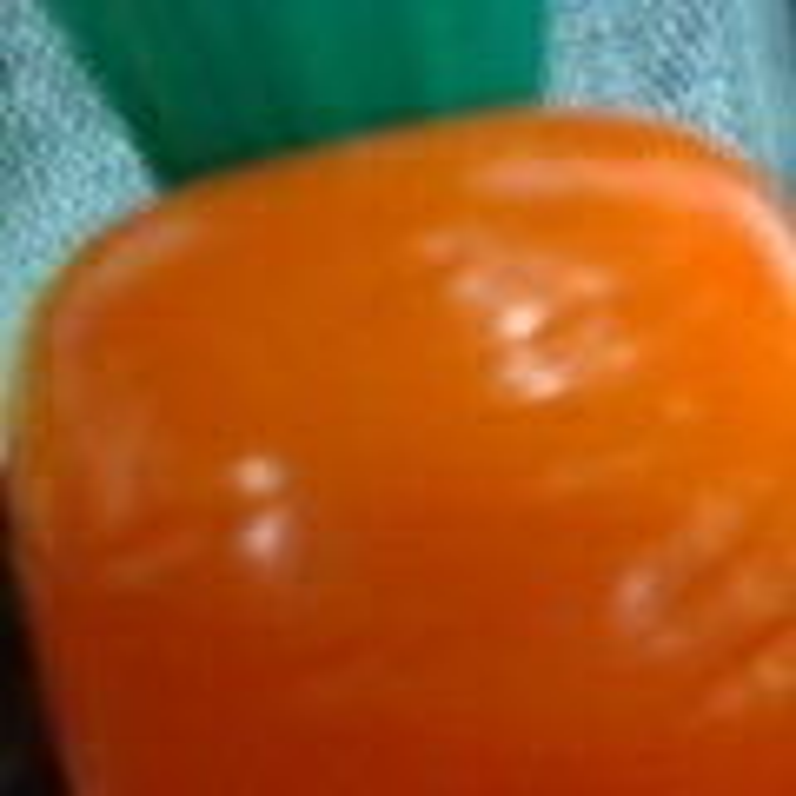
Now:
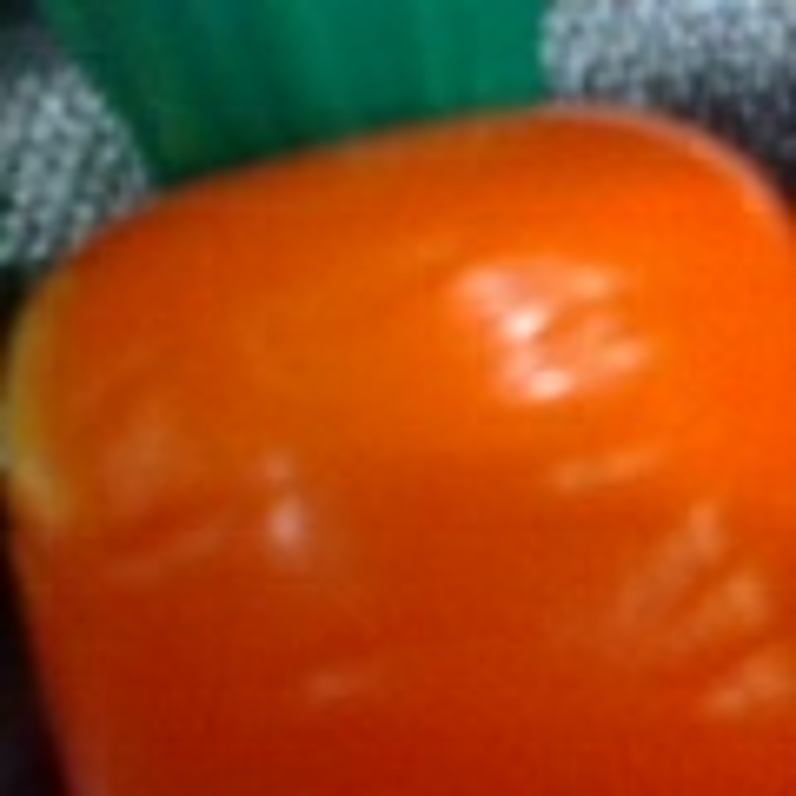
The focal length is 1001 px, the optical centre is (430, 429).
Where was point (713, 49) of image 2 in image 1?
out of view
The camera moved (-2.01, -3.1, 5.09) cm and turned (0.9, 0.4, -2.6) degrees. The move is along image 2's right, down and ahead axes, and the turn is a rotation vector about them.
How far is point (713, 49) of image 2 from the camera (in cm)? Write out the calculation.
Same point in image 1: out of view, so can't triangulate
Depth by eye ~ 16.1 cm
